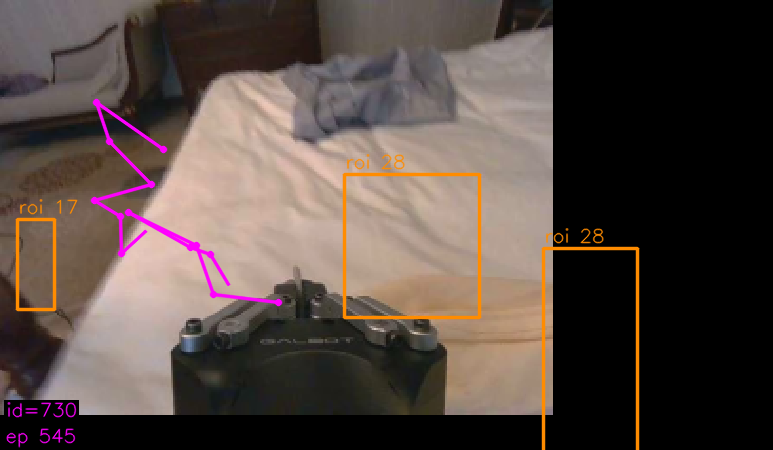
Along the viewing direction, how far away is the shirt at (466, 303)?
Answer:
Maybe 40.5 cm.
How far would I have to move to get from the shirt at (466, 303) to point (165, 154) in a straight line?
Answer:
Straight line: 233.0 cm.
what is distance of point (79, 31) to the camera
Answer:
Maybe 294.2 cm.
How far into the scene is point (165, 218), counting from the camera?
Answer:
Roughly 62.6 cm.
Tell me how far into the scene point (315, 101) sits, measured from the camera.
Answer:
Depth: 85.1 cm.
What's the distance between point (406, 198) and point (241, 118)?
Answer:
roughly 58.4 cm
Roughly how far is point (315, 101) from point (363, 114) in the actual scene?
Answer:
That's roughly 12.2 cm.
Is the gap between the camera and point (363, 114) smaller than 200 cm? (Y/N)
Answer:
Y
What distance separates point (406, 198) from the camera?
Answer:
Roughly 57.0 cm.
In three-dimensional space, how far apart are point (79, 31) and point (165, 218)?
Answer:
Looks like 319.4 cm.
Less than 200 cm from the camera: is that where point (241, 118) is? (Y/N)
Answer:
Y
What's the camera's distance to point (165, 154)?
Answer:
That's 242.8 cm.
